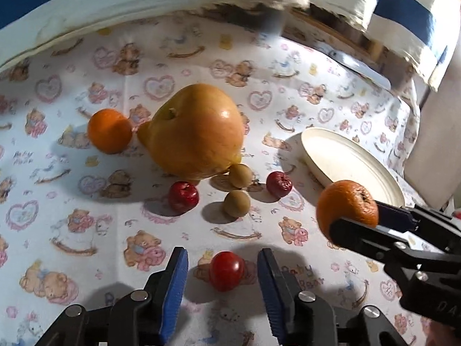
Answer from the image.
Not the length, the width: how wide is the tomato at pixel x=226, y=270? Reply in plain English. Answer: 0.9 inches or so.
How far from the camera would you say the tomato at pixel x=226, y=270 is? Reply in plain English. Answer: Its depth is about 5.5 inches.
